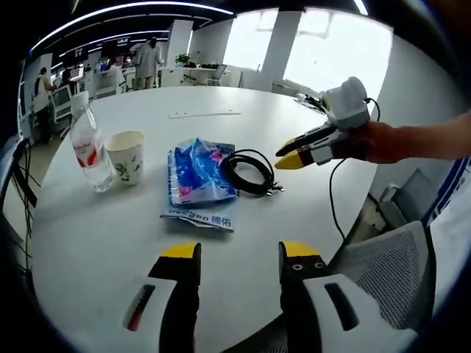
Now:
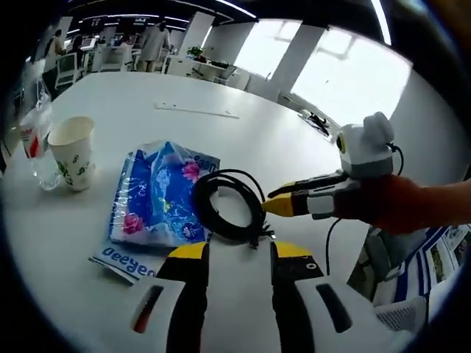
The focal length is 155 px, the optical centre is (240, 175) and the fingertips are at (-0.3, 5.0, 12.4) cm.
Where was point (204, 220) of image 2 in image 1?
[233, 183]
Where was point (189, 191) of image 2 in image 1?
[218, 168]
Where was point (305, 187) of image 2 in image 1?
[304, 142]
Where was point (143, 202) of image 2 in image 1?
[190, 177]
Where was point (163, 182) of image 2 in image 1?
[200, 164]
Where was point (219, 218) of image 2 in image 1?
[242, 180]
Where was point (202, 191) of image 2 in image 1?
[227, 166]
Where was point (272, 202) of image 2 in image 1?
[285, 160]
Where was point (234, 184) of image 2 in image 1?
[247, 160]
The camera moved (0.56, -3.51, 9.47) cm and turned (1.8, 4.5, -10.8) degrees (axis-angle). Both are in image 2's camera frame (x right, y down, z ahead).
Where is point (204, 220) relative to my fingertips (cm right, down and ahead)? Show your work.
In image 1: (233, 183)
Lens distortion: small
Corrected for the turn = (233, 183) rotated by (-1.8, -4.5, 10.8) degrees = (219, 185)
Parallax in y = 185 - 220 = -35 px
Pixels from centre = 185 - 175 = 10 px
Depth = (focal length * move down - pixels from centre * move ahead) / parallax = (155 * (-3.51) - 10 * 9.47) / (-35) = (-544.05 - 94.7) / (-35) = -638.75 / (-35) = 18.2 cm
Right of the camera ≈ -4.4 cm
Down from the camera ≈ 5.6 cm
From the fingertips = (right, down, depth) - fingertips = (-4.4, 5.6, 18.2) - (-0.3, 5.0, 12.4) = (-4.1, 0.6, 5.8) cm
Would closing now pinch that exact spot? no
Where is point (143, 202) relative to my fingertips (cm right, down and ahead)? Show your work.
In image 1: (190, 177)
Lens distortion: too large to triangulate
Depth ≈ 14.6 cm
Right of the camera ≈ -10.8 cm
Down from the camera ≈ 3.0 cm
From the fingertips = (right, down, depth) - fingertips = (-10.8, 3.0, 14.6) - (-0.3, 5.0, 12.4) = (-10.5, -2.0, 2.2) cm
Would closing now pinch that exact spot? no
